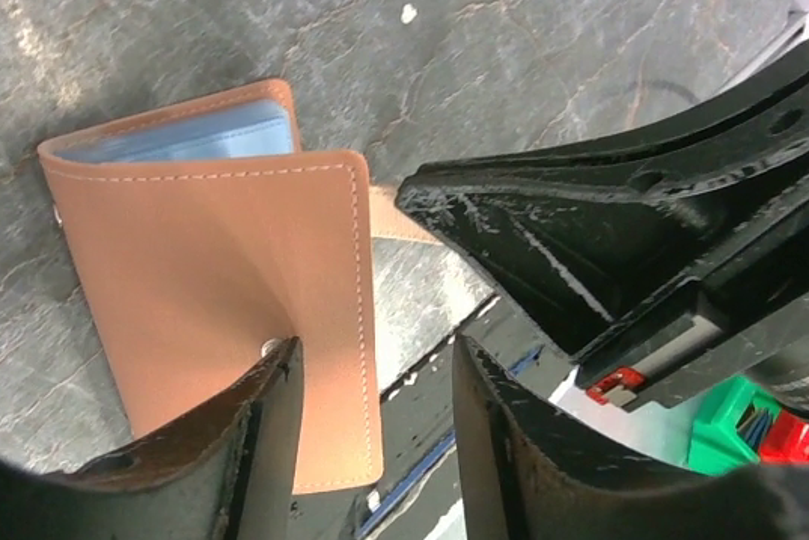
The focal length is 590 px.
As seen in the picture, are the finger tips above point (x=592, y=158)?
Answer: No.
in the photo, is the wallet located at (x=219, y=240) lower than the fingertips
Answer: No.
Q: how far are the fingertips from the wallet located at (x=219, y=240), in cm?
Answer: 4.7 cm.
